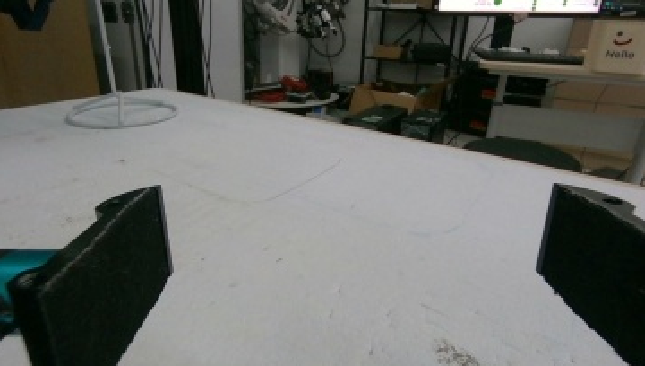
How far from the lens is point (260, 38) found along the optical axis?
2.900m

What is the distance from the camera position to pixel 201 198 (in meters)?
0.301

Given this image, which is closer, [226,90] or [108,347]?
[108,347]

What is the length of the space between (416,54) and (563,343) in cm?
300.0

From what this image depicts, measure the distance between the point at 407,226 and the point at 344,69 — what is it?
10.626 feet

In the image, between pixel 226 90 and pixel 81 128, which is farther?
pixel 226 90

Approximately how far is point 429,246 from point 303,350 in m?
0.118

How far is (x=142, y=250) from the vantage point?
80 millimetres

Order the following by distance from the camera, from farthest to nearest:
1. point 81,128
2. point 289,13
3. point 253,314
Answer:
1. point 289,13
2. point 81,128
3. point 253,314

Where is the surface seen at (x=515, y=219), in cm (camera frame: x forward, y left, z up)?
(29.0, -14.2, -2.7)

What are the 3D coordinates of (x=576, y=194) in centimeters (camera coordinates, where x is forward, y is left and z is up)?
(8.1, -5.2, -0.2)

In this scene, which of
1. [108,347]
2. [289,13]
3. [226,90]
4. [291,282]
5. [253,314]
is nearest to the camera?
[108,347]

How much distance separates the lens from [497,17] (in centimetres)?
161.8

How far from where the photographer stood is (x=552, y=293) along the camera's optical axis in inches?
8.43

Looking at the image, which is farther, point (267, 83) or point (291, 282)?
point (267, 83)

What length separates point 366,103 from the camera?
2.677 m

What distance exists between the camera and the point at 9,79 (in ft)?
4.344

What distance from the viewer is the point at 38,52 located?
4.576ft

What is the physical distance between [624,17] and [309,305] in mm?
1788

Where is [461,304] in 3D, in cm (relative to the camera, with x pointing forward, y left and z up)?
(20.3, -7.2, -6.3)

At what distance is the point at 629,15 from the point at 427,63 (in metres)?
1.535

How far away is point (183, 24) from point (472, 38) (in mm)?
2215

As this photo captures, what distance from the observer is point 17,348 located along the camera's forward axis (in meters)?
0.163
